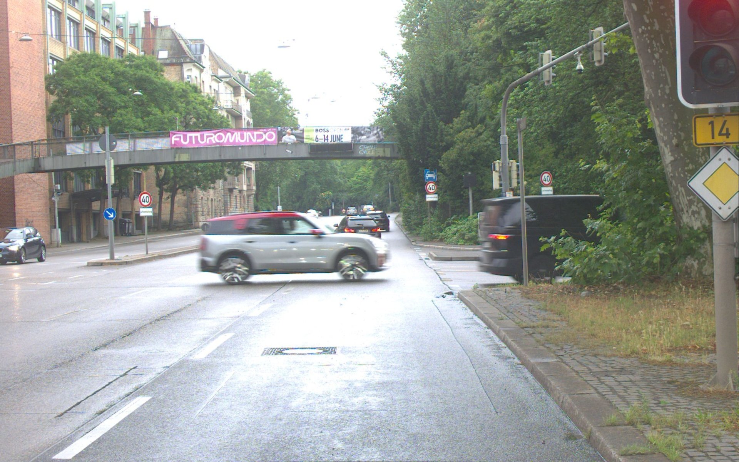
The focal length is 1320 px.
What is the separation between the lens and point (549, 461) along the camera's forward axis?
26.9 ft

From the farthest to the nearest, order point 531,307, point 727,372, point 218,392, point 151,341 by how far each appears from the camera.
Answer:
point 531,307
point 151,341
point 218,392
point 727,372

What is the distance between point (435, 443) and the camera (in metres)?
8.68

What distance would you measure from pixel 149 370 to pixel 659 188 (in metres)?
12.1

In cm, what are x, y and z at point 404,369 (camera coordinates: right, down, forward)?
(36, 139, 1290)

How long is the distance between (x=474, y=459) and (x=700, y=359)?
188 inches

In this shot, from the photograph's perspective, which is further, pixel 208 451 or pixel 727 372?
pixel 727 372

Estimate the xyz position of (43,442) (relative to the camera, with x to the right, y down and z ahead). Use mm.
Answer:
(-2191, 1454, 8936)

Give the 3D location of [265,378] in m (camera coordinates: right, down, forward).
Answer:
(-0.96, 1.43, 12.47)

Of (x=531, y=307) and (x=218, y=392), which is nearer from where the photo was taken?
(x=218, y=392)

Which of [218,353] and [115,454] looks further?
[218,353]

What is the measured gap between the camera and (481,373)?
1265 centimetres

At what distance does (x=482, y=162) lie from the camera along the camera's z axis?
206 feet

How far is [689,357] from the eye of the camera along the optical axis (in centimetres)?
1244

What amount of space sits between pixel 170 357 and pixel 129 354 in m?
0.58

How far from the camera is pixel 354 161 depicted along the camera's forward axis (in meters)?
77.4

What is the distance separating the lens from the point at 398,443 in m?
8.76

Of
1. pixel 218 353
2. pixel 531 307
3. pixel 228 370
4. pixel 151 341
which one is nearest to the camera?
pixel 228 370

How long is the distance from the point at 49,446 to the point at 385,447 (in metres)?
2.25

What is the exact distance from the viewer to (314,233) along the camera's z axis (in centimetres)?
3018

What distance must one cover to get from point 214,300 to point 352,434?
15.2 m

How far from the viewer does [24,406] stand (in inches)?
420

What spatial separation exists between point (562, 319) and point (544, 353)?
3674 millimetres
